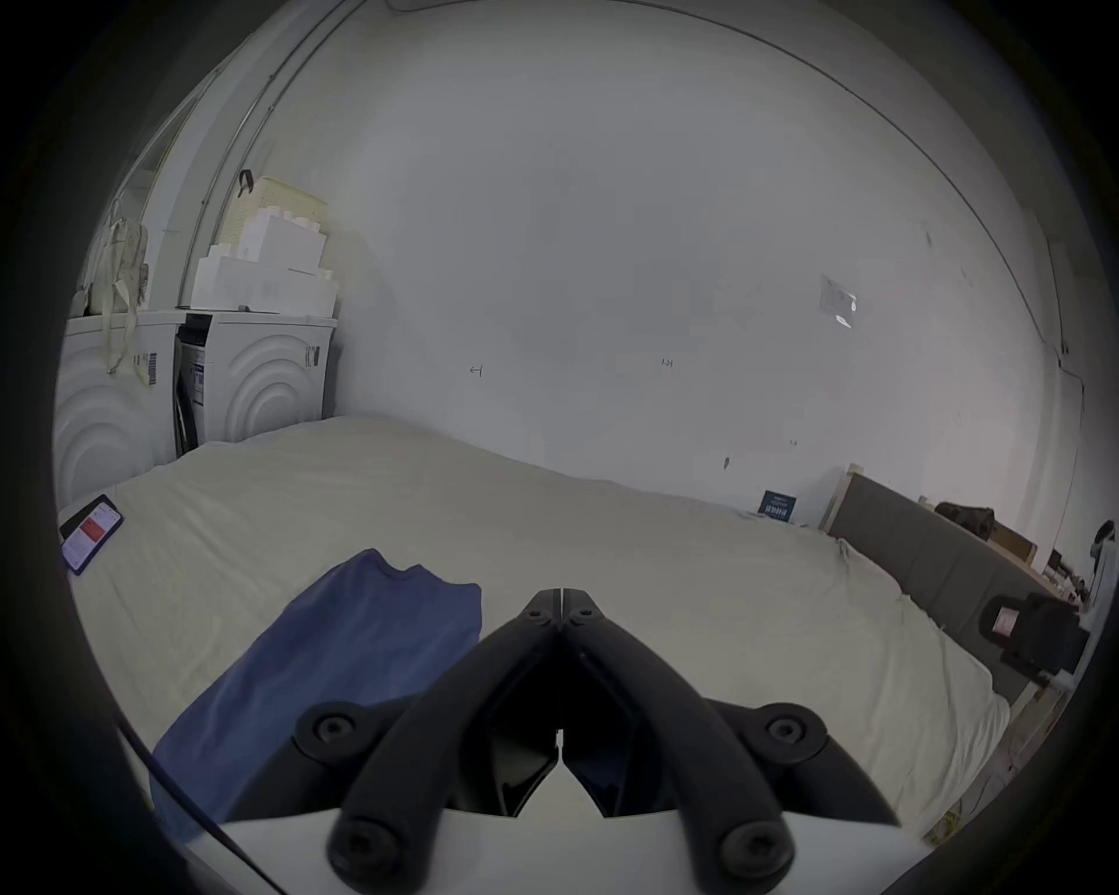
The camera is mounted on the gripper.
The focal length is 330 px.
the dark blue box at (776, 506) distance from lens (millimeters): 1159
